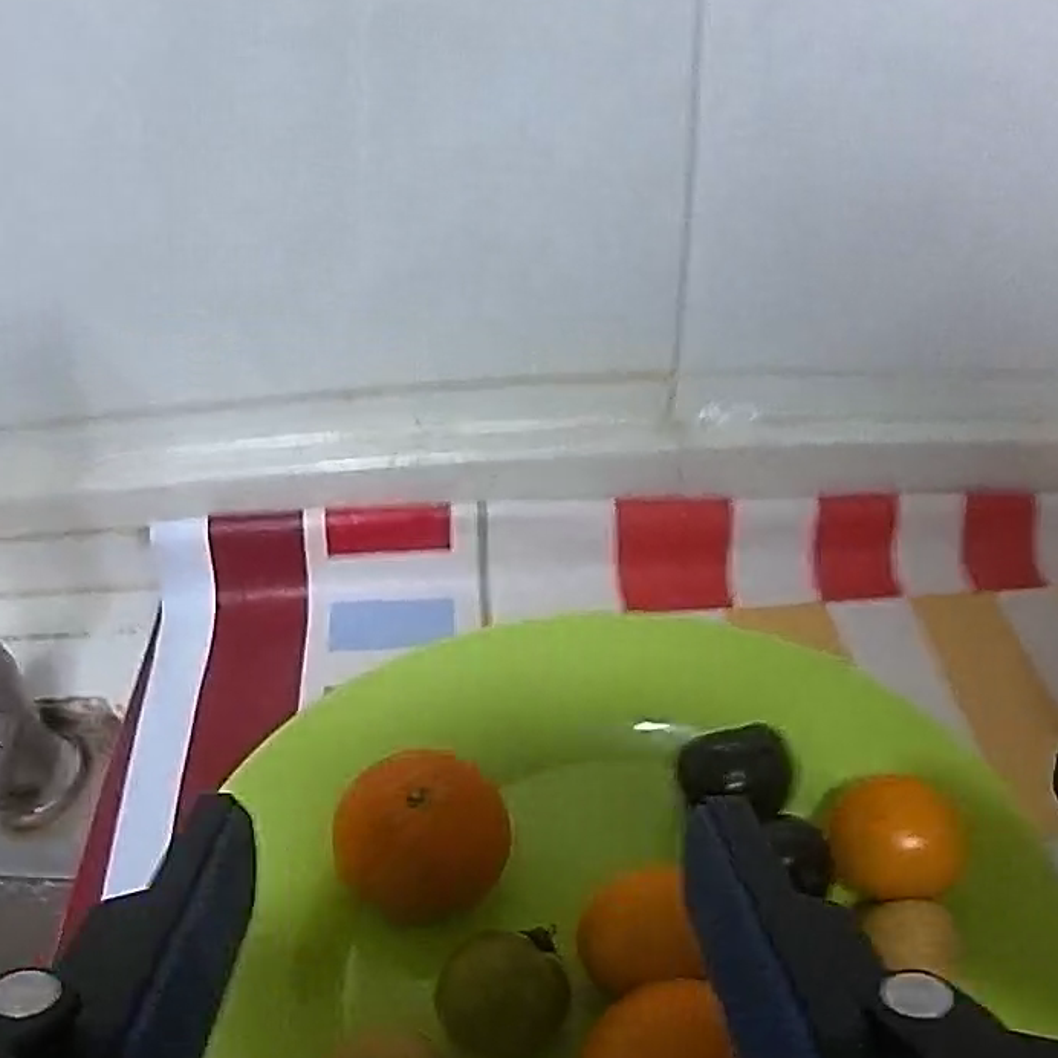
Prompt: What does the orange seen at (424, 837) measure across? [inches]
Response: 1.6 in

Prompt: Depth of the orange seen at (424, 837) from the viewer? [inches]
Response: 7.9 in

